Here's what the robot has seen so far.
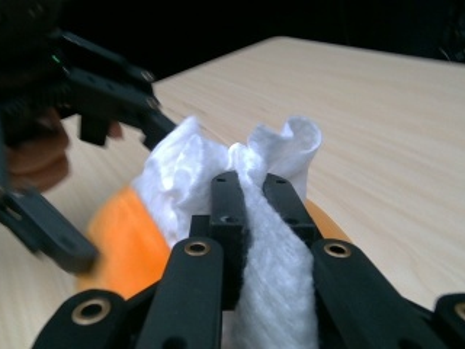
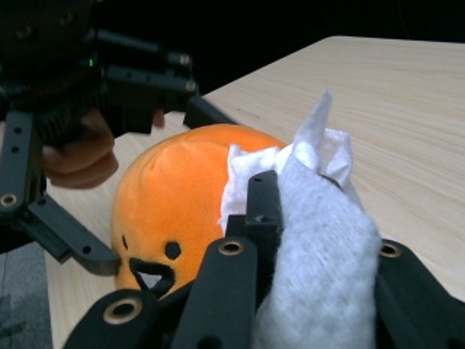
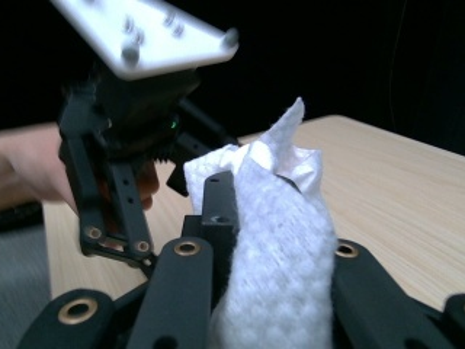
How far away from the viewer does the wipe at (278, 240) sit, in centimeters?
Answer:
7.1 cm
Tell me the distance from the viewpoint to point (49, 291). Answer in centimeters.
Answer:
114.5 cm
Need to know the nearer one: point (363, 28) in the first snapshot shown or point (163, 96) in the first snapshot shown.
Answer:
point (163, 96) in the first snapshot shown
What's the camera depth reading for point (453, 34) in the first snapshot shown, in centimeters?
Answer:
156.0 cm
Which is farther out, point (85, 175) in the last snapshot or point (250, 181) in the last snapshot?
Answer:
point (85, 175) in the last snapshot
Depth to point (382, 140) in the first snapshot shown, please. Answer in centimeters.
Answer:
32.9 cm
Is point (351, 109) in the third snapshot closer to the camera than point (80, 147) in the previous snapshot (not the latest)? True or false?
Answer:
false
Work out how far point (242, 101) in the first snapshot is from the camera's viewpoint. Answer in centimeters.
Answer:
44.8 cm
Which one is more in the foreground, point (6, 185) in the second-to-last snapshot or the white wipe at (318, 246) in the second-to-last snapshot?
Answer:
the white wipe at (318, 246) in the second-to-last snapshot
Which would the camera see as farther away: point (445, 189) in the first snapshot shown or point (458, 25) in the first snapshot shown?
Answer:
point (458, 25) in the first snapshot shown
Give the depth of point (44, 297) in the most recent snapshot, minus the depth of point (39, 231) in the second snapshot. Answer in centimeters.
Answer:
98.9 cm
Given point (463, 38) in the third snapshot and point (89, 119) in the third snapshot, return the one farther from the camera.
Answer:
point (463, 38) in the third snapshot
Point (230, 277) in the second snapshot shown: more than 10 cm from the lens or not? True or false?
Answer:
false
